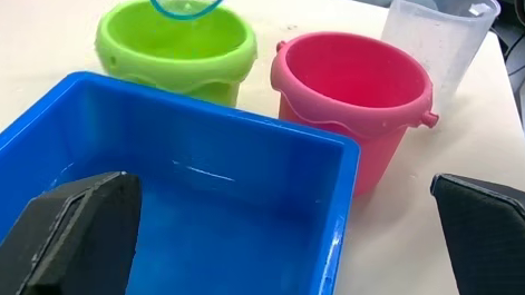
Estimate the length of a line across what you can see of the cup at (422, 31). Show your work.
Physical size ≈ 9.0 cm
Edges: (388, 13), (472, 59)
Size in pixels = √((472 - 388)² + (59 - 13)²) = 96 px
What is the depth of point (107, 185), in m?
0.08
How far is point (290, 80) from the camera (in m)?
0.29
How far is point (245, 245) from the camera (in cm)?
28.7
